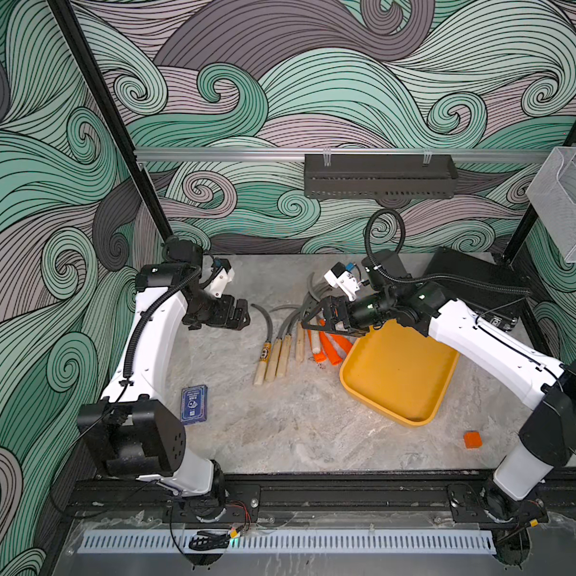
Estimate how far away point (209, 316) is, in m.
0.693
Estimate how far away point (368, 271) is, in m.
0.626
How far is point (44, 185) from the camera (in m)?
0.692
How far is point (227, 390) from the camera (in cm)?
91.8
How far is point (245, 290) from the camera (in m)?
1.141
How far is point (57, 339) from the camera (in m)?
0.734
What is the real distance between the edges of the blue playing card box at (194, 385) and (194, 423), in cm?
9.4
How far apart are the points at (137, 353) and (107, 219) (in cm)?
58.9
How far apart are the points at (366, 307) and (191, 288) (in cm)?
31.1
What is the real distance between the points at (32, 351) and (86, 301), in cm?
17.3
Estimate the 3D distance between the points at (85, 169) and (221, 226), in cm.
43.0
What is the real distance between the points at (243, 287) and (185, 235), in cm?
29.1
